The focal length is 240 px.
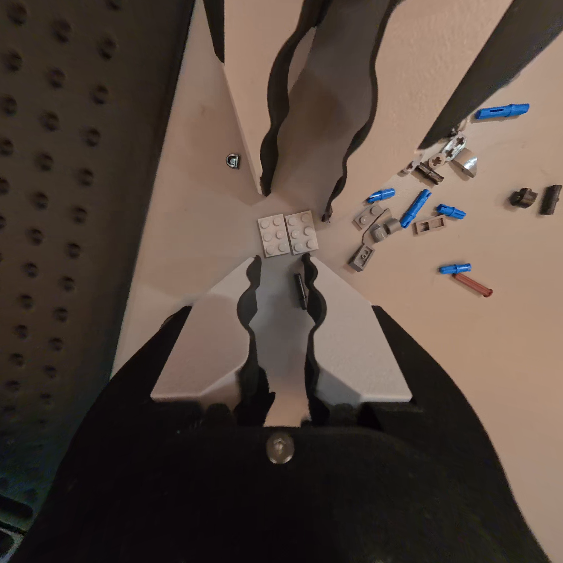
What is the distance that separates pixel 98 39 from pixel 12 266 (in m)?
0.137

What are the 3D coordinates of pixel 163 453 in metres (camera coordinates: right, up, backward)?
(-0.024, -0.034, -0.048)

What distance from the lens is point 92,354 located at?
0.165 m

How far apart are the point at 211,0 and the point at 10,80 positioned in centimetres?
13.3

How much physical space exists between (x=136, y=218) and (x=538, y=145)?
9.33 inches

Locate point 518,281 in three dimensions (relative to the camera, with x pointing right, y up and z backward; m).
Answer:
(0.146, 0.000, -0.147)

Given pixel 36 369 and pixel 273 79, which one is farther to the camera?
pixel 36 369

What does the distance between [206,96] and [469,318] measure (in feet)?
0.693

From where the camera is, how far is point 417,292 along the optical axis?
0.504ft

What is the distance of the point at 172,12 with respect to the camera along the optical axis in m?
0.125

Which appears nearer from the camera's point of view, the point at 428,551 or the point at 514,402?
the point at 428,551

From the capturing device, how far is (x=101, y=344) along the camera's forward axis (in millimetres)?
166

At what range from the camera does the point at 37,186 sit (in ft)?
0.454

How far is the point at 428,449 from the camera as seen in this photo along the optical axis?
0.173ft

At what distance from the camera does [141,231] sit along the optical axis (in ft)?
0.517

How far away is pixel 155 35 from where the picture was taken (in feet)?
0.409

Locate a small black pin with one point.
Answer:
(301, 290)

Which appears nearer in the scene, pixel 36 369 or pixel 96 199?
pixel 96 199
